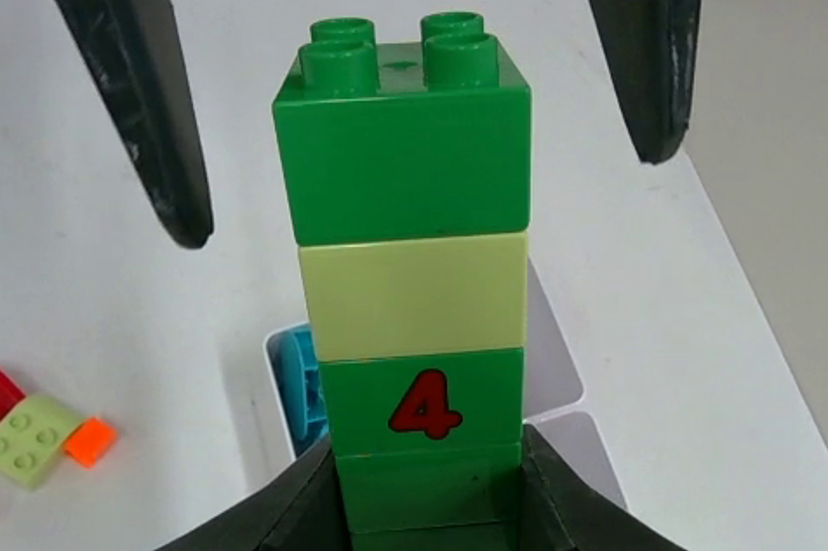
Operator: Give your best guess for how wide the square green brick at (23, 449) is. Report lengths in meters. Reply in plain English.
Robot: The true width of the square green brick at (23, 449) is 0.034m.
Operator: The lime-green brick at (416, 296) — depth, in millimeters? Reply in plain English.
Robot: The lime-green brick at (416, 296) appears at a camera distance of 101mm.
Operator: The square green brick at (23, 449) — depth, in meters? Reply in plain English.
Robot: The z-distance from the camera to the square green brick at (23, 449) is 0.362m.
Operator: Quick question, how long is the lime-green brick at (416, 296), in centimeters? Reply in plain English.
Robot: At full length, the lime-green brick at (416, 296) measures close to 3.2cm.
